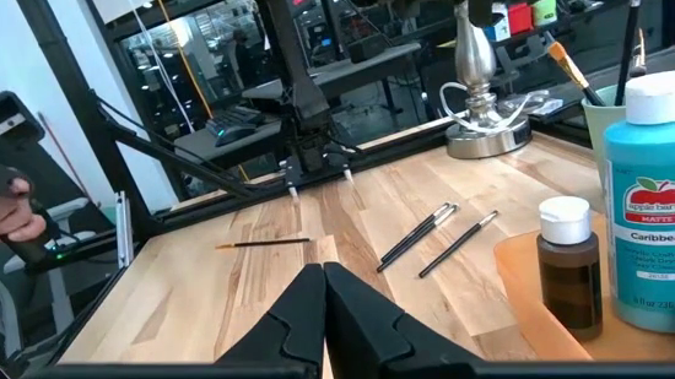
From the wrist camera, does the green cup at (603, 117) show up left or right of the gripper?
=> Right, no doubt.
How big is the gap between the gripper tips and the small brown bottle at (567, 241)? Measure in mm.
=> approx 213 mm
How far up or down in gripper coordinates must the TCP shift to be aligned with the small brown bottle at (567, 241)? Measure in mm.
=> Move the gripper 50 mm down.
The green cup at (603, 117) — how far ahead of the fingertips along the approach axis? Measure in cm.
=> 27.2 cm from the fingertips.
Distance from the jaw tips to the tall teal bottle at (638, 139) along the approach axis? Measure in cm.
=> Still 12.3 cm.
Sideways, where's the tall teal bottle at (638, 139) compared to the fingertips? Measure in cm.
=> Looks like 18.2 cm to the right.
